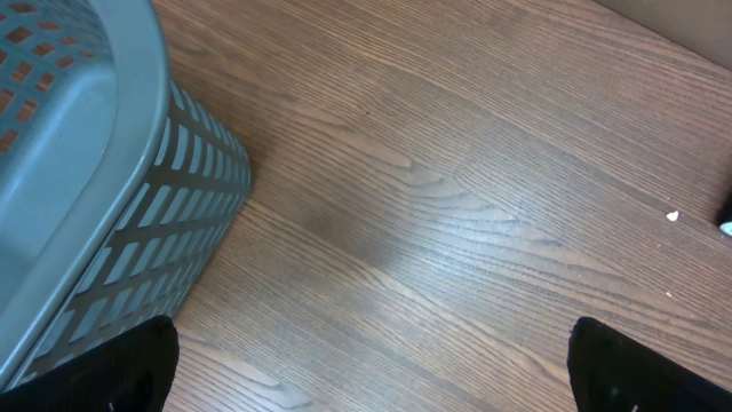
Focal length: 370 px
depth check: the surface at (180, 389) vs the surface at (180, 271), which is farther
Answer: The surface at (180, 389).
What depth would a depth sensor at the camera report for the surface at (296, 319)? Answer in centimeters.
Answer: 40.9 cm.
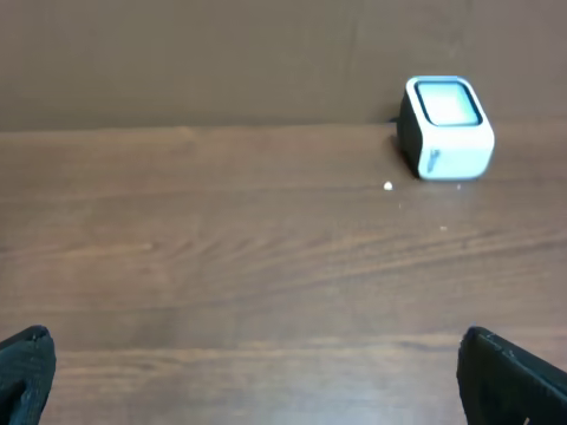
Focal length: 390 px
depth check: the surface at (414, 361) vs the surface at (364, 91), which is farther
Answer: The surface at (364, 91).
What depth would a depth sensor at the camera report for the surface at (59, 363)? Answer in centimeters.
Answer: 28.0 cm.
